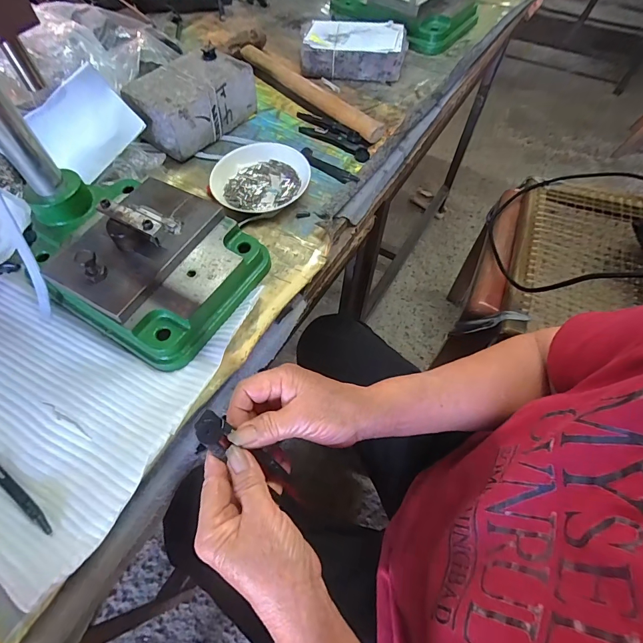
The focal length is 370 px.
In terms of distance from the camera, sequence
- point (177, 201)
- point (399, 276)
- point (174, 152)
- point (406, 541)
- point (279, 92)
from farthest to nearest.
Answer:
1. point (399, 276)
2. point (279, 92)
3. point (174, 152)
4. point (177, 201)
5. point (406, 541)

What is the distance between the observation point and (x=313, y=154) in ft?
1.606

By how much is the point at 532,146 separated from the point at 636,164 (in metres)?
0.315

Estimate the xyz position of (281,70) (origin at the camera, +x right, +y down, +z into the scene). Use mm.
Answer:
(-61, -372, 553)

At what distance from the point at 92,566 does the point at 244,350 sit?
20.0 cm

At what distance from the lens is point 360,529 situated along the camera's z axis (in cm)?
43.0

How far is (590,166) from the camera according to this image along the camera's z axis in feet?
3.947

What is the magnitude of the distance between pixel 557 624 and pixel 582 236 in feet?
1.971

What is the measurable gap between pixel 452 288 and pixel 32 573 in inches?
37.27

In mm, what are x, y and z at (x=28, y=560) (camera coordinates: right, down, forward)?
(-203, 166, 245)

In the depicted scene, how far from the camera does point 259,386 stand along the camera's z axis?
0.925 ft

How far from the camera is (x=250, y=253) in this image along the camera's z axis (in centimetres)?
37.2

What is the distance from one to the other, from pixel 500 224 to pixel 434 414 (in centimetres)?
43.6

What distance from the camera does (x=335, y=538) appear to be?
40.6 cm

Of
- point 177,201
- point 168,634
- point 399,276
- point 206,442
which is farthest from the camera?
point 399,276

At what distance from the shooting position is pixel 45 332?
0.345 meters

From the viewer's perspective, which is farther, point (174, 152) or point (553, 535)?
point (174, 152)

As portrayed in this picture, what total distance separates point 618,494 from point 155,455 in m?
0.292

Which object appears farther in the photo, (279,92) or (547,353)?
(279,92)

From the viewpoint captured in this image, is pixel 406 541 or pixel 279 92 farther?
pixel 279 92

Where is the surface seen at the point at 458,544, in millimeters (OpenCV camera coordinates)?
(93, 153, 257)

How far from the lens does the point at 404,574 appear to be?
29.5 cm

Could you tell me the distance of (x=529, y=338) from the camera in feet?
1.145
